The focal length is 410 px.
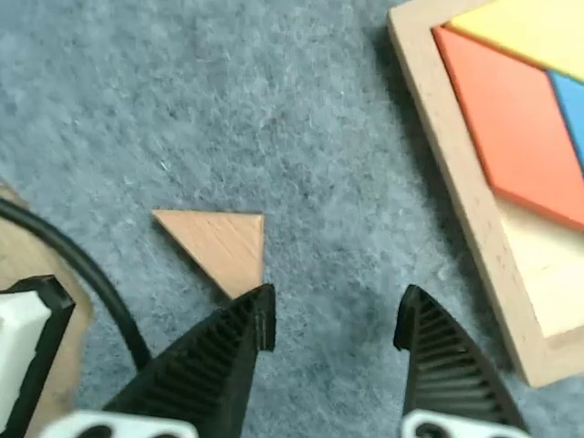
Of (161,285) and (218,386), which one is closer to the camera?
(218,386)

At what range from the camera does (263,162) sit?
131mm

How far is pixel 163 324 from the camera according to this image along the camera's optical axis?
0.14 metres

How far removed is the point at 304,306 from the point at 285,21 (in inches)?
3.55

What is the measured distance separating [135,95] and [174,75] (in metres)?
0.01

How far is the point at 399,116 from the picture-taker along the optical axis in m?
0.13

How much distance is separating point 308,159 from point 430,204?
0.04 meters

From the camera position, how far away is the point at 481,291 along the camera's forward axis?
132 mm

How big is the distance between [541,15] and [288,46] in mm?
73

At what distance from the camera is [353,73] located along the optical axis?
128mm

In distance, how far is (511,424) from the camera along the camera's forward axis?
0.248ft

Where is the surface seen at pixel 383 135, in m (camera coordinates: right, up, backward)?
(0.026, 0.026, -0.129)

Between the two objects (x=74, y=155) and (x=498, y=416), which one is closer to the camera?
(x=498, y=416)

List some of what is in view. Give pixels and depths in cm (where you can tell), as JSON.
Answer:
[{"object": "plain wood triangle", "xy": [217, 247], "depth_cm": 12.8}, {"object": "black cable", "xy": [83, 265]}]

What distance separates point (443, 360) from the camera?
9.2 cm

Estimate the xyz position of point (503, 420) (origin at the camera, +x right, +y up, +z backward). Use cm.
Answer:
(3.7, -3.7, -7.7)

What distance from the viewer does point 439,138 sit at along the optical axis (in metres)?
0.12
